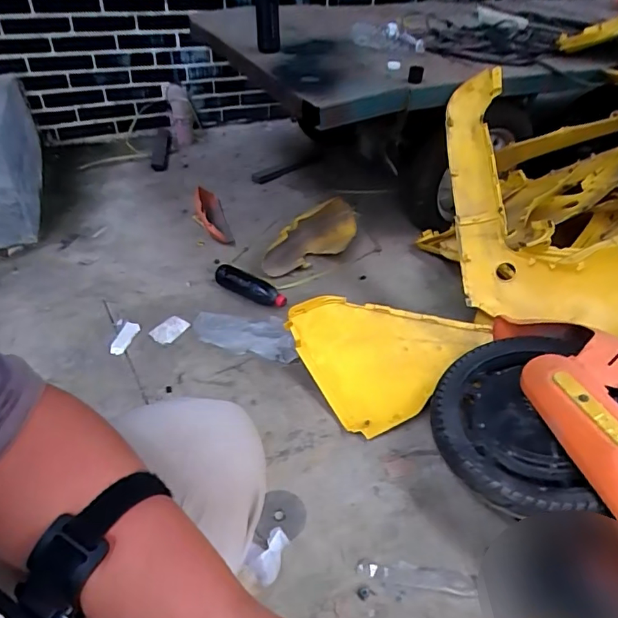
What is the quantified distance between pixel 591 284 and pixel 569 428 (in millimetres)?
404

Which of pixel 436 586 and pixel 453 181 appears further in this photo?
pixel 453 181

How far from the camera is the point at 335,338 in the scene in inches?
44.09

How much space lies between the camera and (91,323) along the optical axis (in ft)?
3.975

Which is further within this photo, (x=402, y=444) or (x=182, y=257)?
(x=182, y=257)

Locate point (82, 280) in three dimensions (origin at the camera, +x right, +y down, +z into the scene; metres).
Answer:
(-0.638, -0.079, 1.348)

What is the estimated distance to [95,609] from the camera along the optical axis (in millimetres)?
259

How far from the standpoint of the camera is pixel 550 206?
1.426 m

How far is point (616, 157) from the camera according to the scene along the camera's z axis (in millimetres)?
1435

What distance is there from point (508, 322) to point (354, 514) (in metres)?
0.504

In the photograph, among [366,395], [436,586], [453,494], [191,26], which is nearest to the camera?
[436,586]

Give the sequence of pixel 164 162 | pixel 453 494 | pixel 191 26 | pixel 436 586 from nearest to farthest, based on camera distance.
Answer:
pixel 436 586, pixel 453 494, pixel 191 26, pixel 164 162

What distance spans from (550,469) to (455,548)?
209 millimetres

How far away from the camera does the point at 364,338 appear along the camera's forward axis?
1117 millimetres

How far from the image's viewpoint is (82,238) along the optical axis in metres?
1.446

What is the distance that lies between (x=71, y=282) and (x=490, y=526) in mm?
1202

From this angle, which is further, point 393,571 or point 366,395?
point 366,395

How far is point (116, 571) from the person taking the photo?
25.8 cm

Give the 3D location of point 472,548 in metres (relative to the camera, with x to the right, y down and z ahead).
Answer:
(0.278, 0.406, 0.811)

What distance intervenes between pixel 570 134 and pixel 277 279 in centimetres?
90.3

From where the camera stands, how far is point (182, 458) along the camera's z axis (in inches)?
15.11

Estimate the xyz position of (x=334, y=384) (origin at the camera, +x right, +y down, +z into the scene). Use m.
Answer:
(0.057, 0.168, 1.067)

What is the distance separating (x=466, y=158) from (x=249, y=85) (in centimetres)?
100.5
